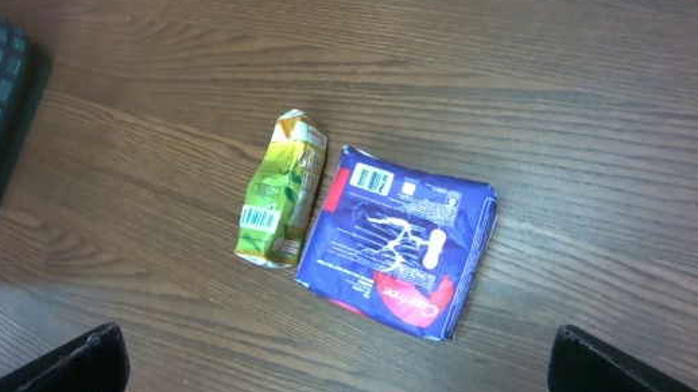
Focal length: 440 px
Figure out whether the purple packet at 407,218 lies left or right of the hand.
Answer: right
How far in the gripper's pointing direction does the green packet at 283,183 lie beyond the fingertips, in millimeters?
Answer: 274
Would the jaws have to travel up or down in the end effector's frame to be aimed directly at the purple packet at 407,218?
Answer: down
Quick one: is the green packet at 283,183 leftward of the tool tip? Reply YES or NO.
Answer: YES
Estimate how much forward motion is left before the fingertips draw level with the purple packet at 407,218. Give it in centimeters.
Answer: 21.8
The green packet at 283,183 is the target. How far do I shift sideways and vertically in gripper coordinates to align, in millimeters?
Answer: 47 left, 83 down
